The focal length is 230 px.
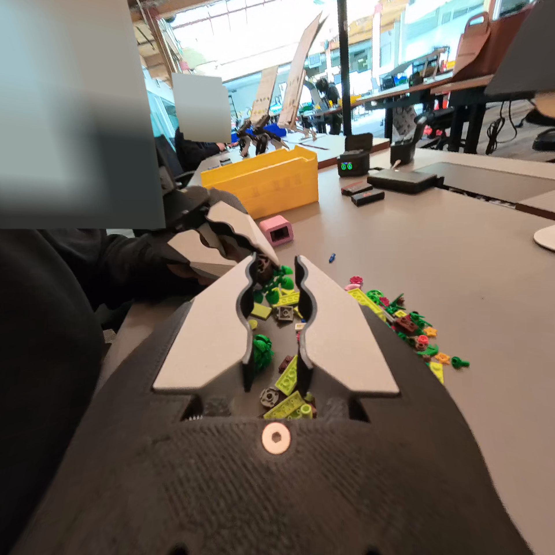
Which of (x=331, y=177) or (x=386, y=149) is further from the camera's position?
(x=386, y=149)

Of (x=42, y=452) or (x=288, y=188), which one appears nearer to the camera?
(x=42, y=452)

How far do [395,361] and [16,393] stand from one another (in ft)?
0.93

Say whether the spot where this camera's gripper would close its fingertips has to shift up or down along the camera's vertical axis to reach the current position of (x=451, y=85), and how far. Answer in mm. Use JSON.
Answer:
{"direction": "up", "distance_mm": 1304}

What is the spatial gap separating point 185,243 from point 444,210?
0.39 meters

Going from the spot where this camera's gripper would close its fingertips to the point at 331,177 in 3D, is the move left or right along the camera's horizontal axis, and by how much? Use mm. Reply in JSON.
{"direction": "right", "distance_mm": 156}

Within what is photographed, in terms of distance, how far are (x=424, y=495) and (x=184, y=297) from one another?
35.7 centimetres

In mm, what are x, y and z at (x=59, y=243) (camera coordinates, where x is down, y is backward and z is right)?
(-44, -296, -277)

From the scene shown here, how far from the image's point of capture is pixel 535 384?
158 millimetres

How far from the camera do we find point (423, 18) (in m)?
4.57

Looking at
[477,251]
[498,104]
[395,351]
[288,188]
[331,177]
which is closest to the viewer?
[395,351]

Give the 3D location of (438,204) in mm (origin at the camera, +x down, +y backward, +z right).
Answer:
(-123, -391, 270)

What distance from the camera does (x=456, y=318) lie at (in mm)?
213

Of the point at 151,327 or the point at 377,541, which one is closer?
the point at 377,541

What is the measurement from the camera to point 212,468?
0.149ft

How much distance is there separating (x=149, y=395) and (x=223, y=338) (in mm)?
25

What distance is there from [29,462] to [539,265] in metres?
0.49

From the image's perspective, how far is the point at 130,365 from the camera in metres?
0.07

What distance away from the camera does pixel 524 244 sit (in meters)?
0.27

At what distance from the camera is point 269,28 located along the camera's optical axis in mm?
4894

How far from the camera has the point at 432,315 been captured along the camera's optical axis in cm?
22.2

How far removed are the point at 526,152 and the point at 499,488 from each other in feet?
10.82

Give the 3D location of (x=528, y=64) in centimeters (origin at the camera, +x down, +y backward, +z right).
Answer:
(-22.9, -25.0, 26.9)

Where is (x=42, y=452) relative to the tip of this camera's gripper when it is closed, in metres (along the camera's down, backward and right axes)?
(0.158, -0.038, -0.192)

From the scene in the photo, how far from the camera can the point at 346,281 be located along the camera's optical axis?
0.29 metres

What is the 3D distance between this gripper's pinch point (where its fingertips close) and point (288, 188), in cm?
39.7

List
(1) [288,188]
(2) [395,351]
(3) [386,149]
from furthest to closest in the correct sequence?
(3) [386,149]
(1) [288,188]
(2) [395,351]
